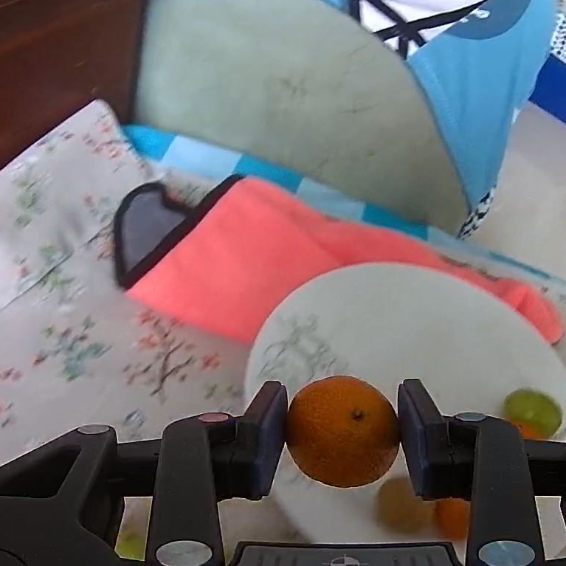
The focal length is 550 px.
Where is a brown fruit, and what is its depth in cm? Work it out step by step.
Location: (339, 426)
Endpoints: (342, 375), (342, 487)
Size in the image = 487 - 375 = 112 px
Physical size ≈ 2.9 cm
Depth = focal length * physical size / size in the image = 550 * 2.9 / 112 = 14.2 cm
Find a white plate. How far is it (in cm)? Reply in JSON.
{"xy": [384, 325], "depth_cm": 32.6}
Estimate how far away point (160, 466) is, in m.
0.083
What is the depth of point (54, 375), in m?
0.251
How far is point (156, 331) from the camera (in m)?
0.291
